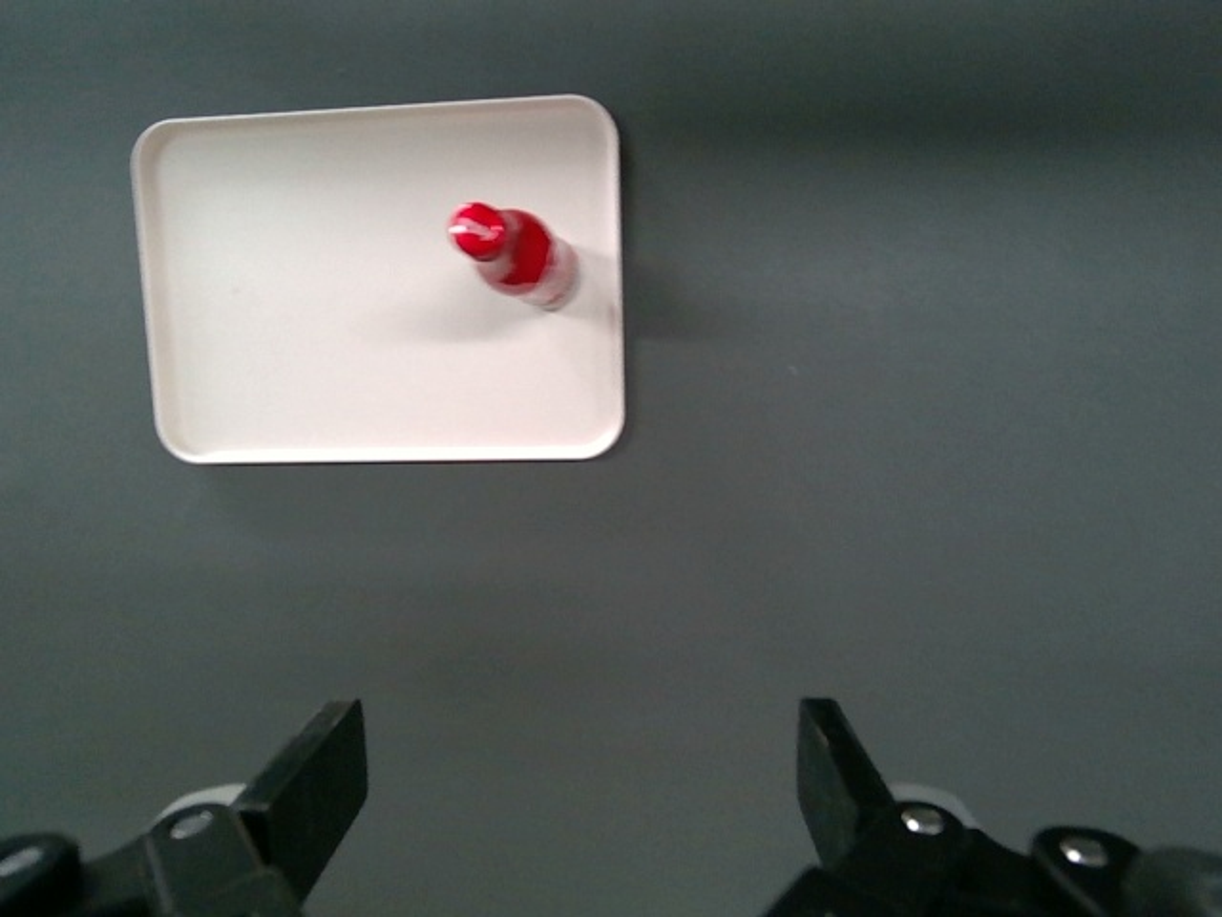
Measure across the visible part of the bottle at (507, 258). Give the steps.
Real size: about 4.7 cm
Opposite edges: (488, 281), (539, 222)
Apparent size = sqrt((539 - 488)^2 + (281 - 222)^2) = 78 px
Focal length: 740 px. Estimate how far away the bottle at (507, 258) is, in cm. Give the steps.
Depth = focal length * real size / apparent size = 740 * 4.7 / 78 = 44.6 cm
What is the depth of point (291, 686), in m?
0.617
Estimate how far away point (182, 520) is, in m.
0.609
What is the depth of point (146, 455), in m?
0.605
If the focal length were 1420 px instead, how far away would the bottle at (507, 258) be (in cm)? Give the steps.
Depth = focal length * real size / apparent size = 1420 * 4.7 / 78 = 85.6 cm
